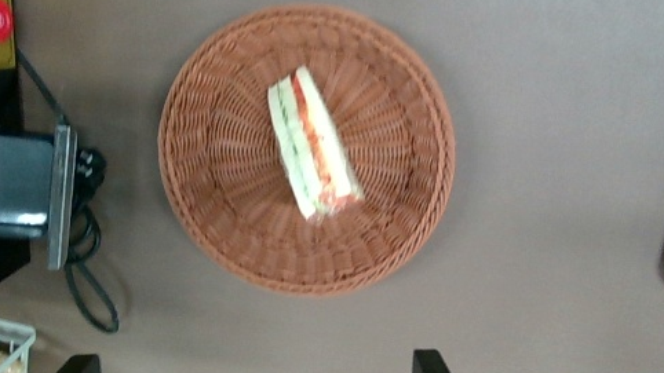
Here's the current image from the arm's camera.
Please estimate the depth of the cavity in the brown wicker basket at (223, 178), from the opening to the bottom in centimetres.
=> 4.6
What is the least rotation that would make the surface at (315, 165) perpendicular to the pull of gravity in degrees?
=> 39
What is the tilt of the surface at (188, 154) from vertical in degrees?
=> 33
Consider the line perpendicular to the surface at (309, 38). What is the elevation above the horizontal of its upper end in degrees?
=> 39
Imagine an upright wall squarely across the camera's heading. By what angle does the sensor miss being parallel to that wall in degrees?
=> 73
